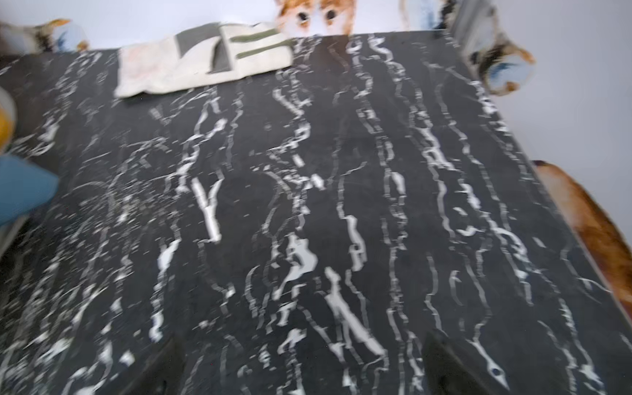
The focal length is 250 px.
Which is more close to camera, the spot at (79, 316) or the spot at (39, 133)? The spot at (79, 316), by the look of it.
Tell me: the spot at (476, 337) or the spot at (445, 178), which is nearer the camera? the spot at (476, 337)
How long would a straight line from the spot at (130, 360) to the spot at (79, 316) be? Looks like 6.1 centimeters.
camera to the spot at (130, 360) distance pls I'd say 18.0 centimeters.
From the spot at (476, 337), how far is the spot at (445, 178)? Estimated: 14.4 centimeters.
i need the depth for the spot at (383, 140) Maybe 29.7 centimeters.
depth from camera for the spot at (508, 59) 37.6 centimeters.
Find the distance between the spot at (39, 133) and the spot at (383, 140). Around 42.9 centimeters, point to point.
